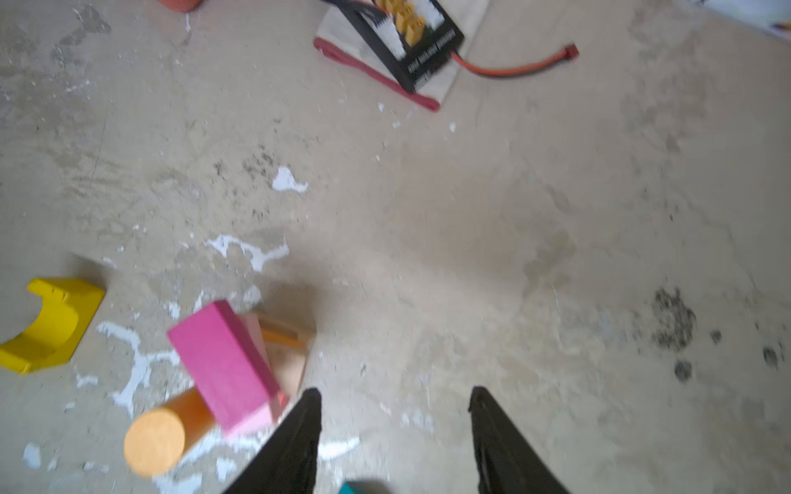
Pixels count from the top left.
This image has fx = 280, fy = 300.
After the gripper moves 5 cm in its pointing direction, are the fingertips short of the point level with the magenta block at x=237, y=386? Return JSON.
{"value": false}
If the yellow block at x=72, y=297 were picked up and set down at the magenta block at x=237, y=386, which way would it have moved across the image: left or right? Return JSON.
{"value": "right"}
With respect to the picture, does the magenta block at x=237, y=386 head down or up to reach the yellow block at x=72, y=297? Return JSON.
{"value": "up"}
